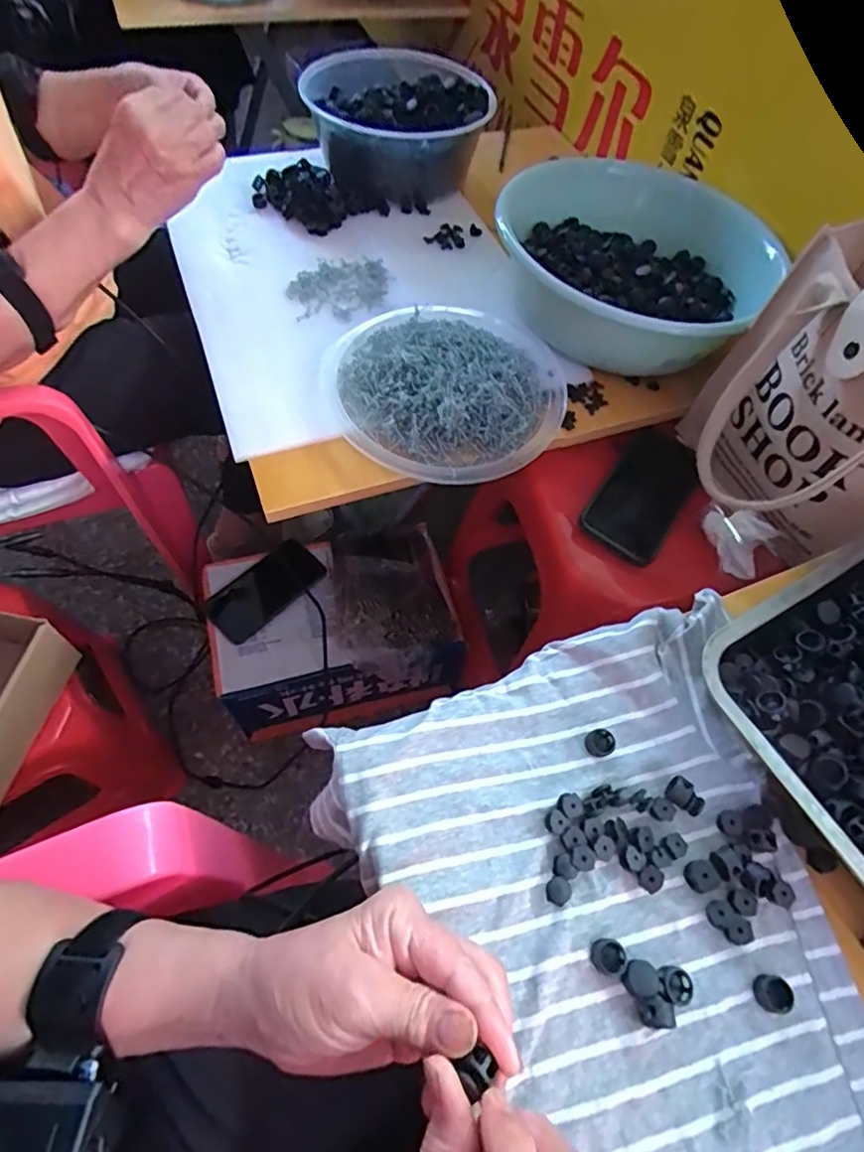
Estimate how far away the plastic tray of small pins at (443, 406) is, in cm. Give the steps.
Opposite edges: (323, 386), (567, 386)
Actual span ≈ 24.1 cm
Apparent span = 567 - 323 = 244 px
Focal length ≈ 570 px
Depth = focal length * actual span / apparent span = 570 * 24.1 / 244 = 56.3 cm
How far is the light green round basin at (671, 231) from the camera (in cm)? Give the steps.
Opposite edges: (510, 262), (791, 262)
Actual span ≈ 29.6 cm
Apparent span = 791 - 510 = 281 px
Depth = focal length * actual span / apparent span = 570 * 29.6 / 281 = 60.0 cm
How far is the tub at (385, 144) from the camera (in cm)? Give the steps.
Opposite edges: (299, 96), (496, 97)
Actual span ≈ 25.3 cm
Apparent span = sqrt((496 - 299)^2 + (97 - 96)^2) = 197 px
Depth = focal length * actual span / apparent span = 570 * 25.3 / 197 = 73.2 cm
